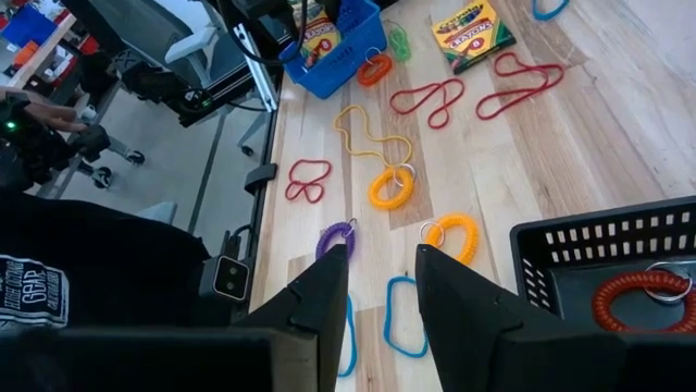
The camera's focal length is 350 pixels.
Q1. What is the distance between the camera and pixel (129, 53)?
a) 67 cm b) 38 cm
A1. a) 67 cm

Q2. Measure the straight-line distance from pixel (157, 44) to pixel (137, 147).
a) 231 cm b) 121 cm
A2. a) 231 cm

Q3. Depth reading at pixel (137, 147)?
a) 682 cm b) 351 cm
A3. b) 351 cm

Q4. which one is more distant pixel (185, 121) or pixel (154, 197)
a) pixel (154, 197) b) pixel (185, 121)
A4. a) pixel (154, 197)

